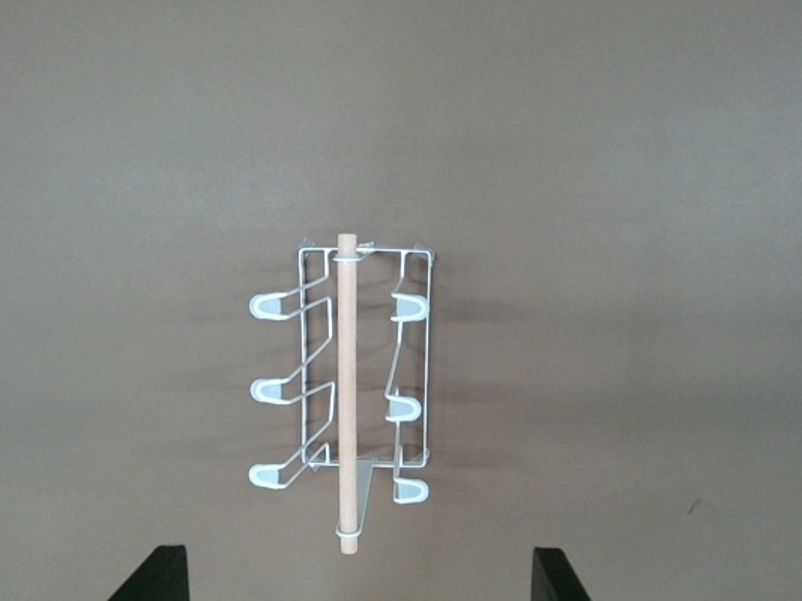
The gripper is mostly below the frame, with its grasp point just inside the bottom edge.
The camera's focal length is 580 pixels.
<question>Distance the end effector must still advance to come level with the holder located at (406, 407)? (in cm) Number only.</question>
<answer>29.0</answer>
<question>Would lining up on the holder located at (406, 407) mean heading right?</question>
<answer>Yes</answer>
